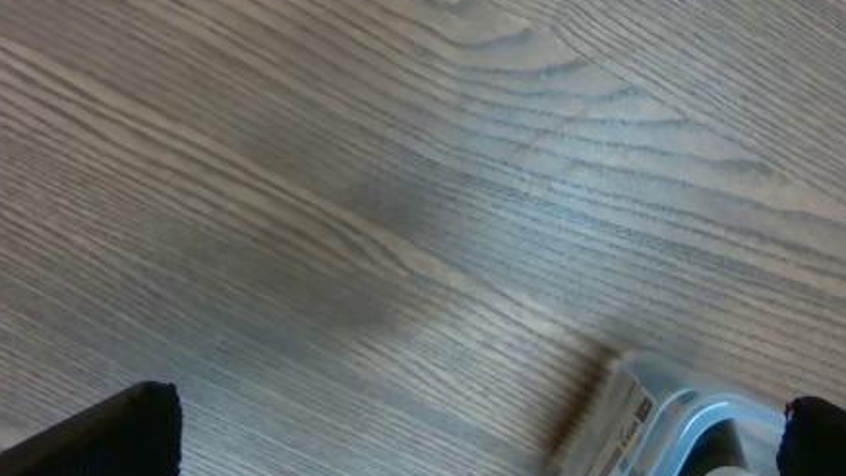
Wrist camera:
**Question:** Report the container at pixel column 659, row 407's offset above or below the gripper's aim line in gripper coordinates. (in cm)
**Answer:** 12 centimeters down

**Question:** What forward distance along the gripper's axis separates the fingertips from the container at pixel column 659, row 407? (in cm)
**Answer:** 12 centimeters

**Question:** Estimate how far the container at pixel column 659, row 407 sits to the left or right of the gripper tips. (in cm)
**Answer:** 7 centimeters right

